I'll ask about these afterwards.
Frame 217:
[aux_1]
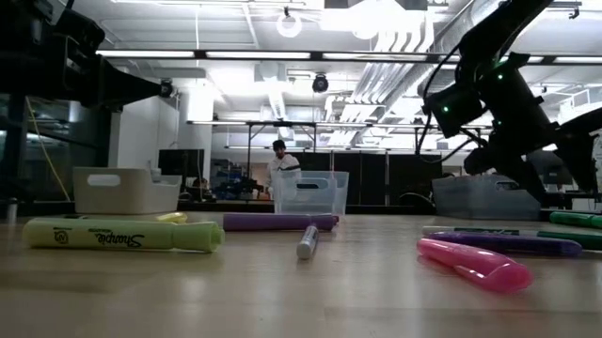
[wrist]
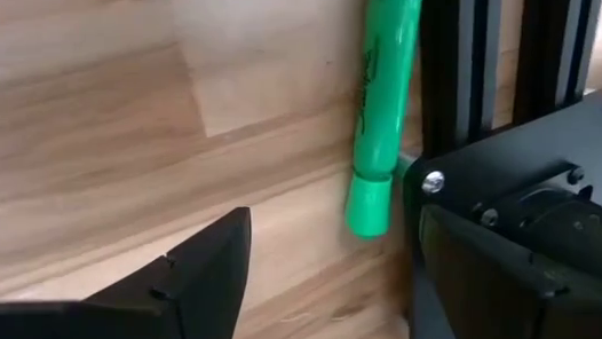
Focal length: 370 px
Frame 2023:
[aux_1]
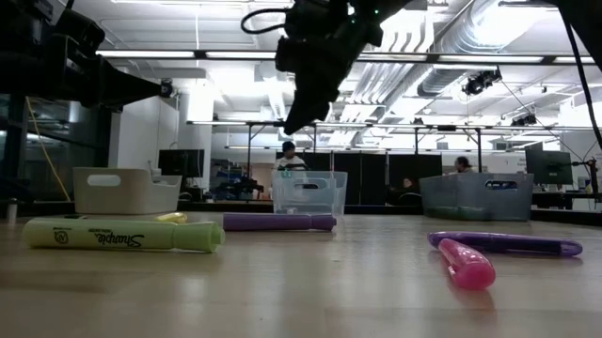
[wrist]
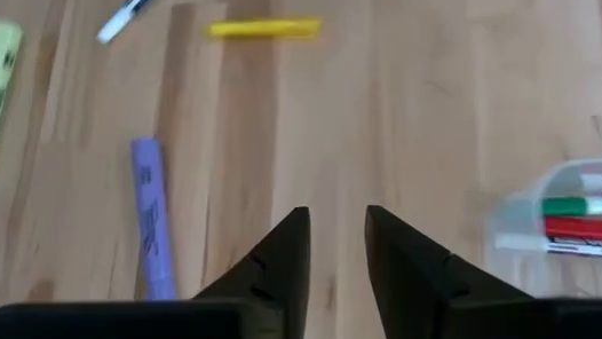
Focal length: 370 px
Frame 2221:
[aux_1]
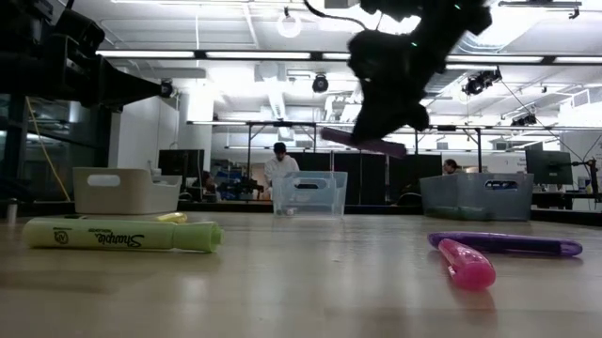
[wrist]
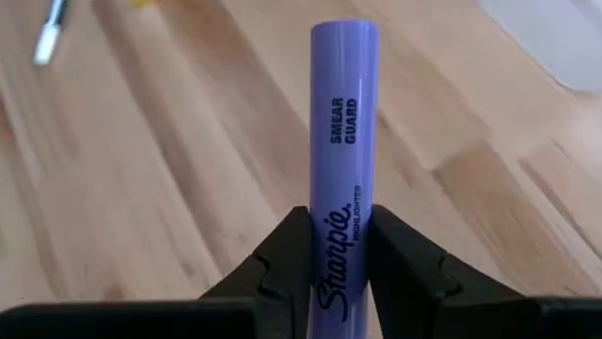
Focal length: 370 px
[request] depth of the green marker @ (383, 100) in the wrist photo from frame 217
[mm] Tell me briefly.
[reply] 130 mm.
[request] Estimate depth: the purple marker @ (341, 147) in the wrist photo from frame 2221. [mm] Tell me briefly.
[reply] 90 mm or so.
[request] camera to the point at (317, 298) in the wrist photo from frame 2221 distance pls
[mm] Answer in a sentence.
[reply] The depth is 94 mm.
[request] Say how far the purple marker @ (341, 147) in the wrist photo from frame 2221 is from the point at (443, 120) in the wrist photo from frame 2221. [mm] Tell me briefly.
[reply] Around 148 mm, point to point.
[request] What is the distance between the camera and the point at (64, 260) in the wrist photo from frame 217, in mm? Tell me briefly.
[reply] Roughly 123 mm from the viewpoint.
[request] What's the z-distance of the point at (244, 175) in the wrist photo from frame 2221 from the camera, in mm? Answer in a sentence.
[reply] The camera is 228 mm from the point at (244, 175) in the wrist photo from frame 2221.
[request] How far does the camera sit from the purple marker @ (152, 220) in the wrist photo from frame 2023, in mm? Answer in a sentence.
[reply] That's 236 mm.
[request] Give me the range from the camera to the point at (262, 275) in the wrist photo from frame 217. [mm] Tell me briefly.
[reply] Somewhere near 161 mm.
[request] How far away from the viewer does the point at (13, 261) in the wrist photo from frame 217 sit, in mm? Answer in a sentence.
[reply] Its depth is about 117 mm.
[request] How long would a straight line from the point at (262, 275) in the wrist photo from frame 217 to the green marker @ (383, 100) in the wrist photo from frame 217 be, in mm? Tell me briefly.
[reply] Around 89 mm.
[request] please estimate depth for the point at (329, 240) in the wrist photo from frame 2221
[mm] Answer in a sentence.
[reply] I'd estimate 92 mm.
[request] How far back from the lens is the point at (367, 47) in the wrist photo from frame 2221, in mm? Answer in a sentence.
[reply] The depth is 88 mm.
